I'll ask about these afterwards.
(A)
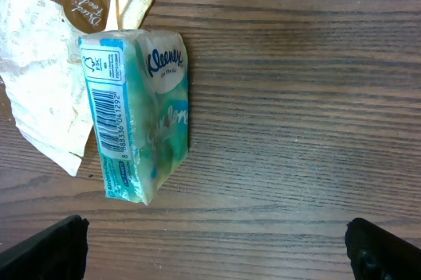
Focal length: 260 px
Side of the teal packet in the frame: left.
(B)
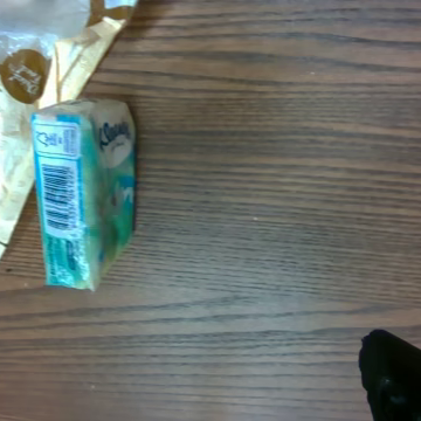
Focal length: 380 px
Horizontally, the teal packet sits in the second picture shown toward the left.
